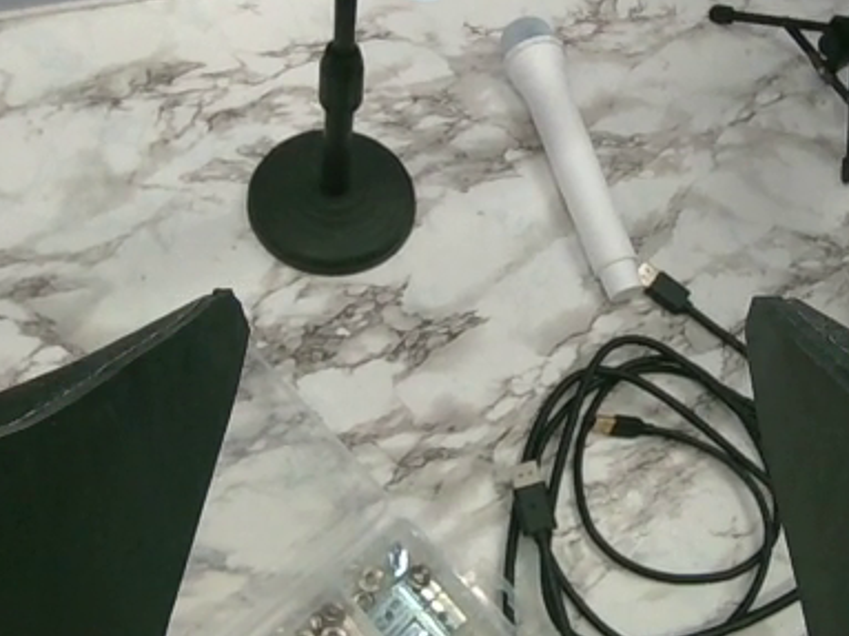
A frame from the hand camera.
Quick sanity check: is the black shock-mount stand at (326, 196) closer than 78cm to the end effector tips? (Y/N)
Y
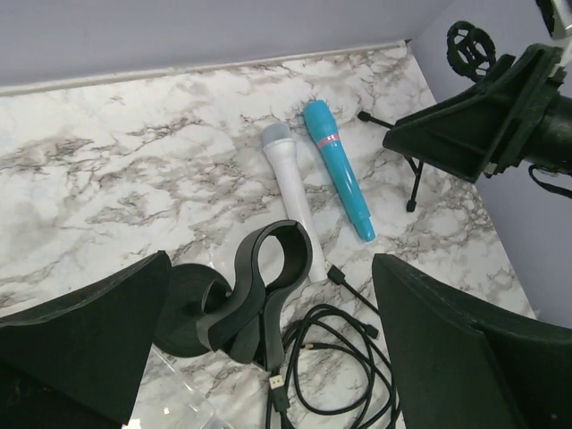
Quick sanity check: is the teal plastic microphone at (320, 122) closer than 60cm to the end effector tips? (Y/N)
Y
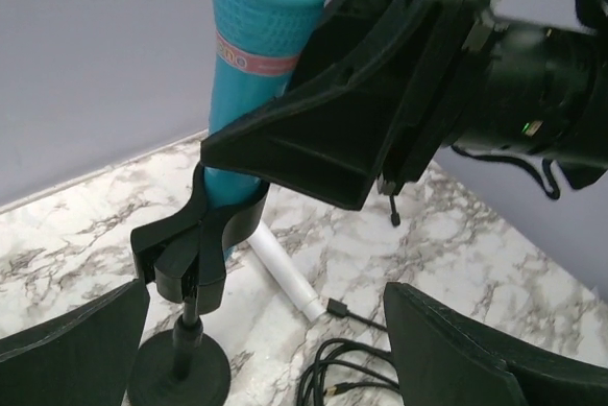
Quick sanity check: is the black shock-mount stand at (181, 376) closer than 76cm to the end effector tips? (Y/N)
Y
